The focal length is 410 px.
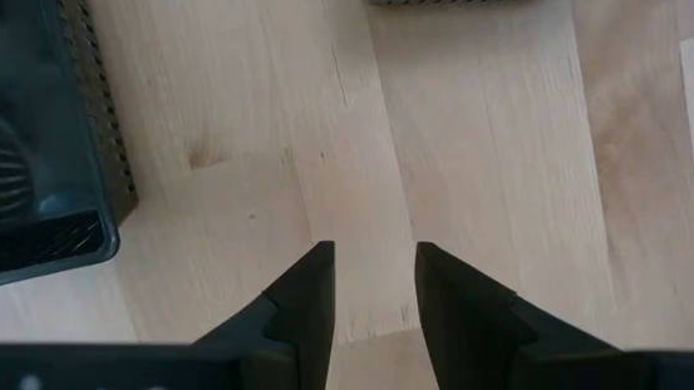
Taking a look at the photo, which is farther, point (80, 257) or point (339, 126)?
point (339, 126)

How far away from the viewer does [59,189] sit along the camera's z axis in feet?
0.585

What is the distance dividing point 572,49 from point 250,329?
19.4cm

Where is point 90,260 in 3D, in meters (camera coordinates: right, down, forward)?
(-0.086, 0.022, 0.134)

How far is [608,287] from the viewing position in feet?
0.644

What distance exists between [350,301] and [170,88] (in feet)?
0.417

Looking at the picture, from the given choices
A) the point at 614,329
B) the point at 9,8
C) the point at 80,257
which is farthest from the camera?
the point at 614,329

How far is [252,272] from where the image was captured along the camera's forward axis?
0.611 ft

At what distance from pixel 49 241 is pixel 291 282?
0.139 metres

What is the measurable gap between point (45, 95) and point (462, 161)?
190 millimetres

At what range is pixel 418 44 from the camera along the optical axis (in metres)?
0.183

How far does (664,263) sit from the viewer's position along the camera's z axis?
0.646 feet

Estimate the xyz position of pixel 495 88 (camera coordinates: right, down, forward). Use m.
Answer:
(0.067, -0.049, 0.186)

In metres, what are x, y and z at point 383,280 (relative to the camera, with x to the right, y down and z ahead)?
(0.017, 0.040, 0.190)

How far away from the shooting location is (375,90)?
0.184 metres

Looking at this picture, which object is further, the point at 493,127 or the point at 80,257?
the point at 493,127

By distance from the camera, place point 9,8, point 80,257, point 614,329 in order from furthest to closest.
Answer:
1. point 614,329
2. point 9,8
3. point 80,257

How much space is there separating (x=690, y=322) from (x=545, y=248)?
0.271 feet

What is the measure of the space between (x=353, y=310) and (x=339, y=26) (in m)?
0.130

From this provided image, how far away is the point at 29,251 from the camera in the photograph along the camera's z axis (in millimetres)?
155

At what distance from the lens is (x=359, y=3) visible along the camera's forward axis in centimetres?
18.0

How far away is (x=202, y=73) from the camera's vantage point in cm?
17.9

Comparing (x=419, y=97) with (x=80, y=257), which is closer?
(x=80, y=257)
